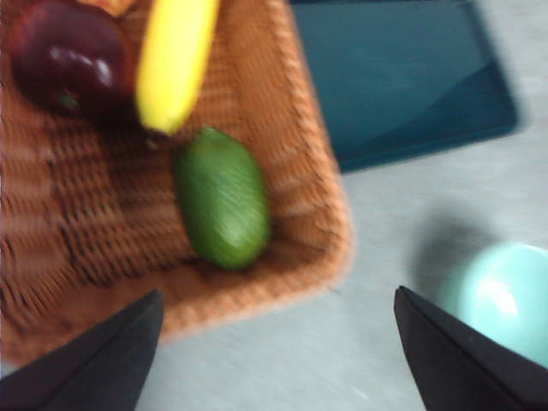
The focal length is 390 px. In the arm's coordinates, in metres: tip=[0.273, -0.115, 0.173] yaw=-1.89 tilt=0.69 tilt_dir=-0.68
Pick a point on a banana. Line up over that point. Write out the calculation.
Banana: pixel (177, 40)
Where the gripper would land: (233, 307)
Offset right in the image ≈ -0.039 m
Offset up in the image ≈ 0.160 m
Image right, in the arm's axes = (cos(yaw), sin(yaw)) = (cos(-1.89), sin(-1.89)) = (-0.314, -0.949)
Image up, in the arm's axes = (-sin(yaw), cos(yaw)) = (0.949, -0.314)
Move = offset right × image right + offset up × image up = -0.039 × (-0.314, -0.949) + 0.160 × (0.949, -0.314) = (0.164, -0.013) m
Goal = tip + move = (0.273, -0.115) + (0.164, -0.013) = (0.437, -0.128) m
Length of the move = √(0.164² + (-0.013)²) = 0.165 m
Lined up before moving (within 0.02 m)? 0.165 ≥ 0.02, so no
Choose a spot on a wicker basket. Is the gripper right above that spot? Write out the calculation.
Wicker basket: pixel (94, 237)
Where the gripper would land: (233, 307)
Offset right in the image ≈ -0.081 m
Offset up in the image ≈ 0.045 m
Image right, in the arm's axes = (cos(yaw), sin(yaw)) = (cos(-1.89), sin(-1.89)) = (-0.314, -0.949)
Image up, in the arm's axes = (-sin(yaw), cos(yaw)) = (0.949, -0.314)
Move = offset right × image right + offset up × image up = -0.081 × (-0.314, -0.949) + 0.045 × (0.949, -0.314) = (0.068, 0.063) m
Goal = tip + move = (0.273, -0.115) + (0.068, 0.063) = (0.341, -0.052) m
Length of the move = √(0.068² + 0.063²) = 0.093 m
Lined up (within 0.02 m)? 0.093 ≥ 0.02, so no
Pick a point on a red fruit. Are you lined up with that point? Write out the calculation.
Red fruit: pixel (73, 66)
Where the gripper would land: (233, 307)
Offset right in the image ≈ -0.091 m
Offset up in the image ≈ 0.126 m
Image right, in the arm's axes = (cos(yaw), sin(yaw)) = (cos(-1.89), sin(-1.89)) = (-0.314, -0.949)
Image up, in the arm's axes = (-sin(yaw), cos(yaw)) = (0.949, -0.314)
Move = offset right × image right + offset up × image up = -0.091 × (-0.314, -0.949) + 0.126 × (0.949, -0.314) = (0.148, 0.047) m
Goal = tip + move = (0.273, -0.115) + (0.148, 0.047) = (0.421, -0.068) m
Length of the move = √(0.148² + 0.047²) = 0.155 m
Lined up (within 0.02 m)? 0.155 ≥ 0.02, so no
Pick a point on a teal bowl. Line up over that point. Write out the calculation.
Teal bowl: pixel (497, 294)
Where the gripper would land: (233, 307)
Offset right in the image ≈ 0.243 m
Offset up in the image ≈ 0.013 m
Image right, in the arm's axes = (cos(yaw), sin(yaw)) = (cos(-1.89), sin(-1.89)) = (-0.314, -0.949)
Image up, in the arm's axes = (-sin(yaw), cos(yaw)) = (0.949, -0.314)
Move = offset right × image right + offset up × image up = 0.243 × (-0.314, -0.949) + 0.013 × (0.949, -0.314) = (-0.064, -0.235) m
Goal = tip + move = (0.273, -0.115) + (-0.064, -0.235) = (0.209, -0.350) m
Length of the move = √((-0.064)² + (-0.235)²) = 0.244 m
Lined up before moving (within 0.02 m)? 0.244 ≥ 0.02, so no
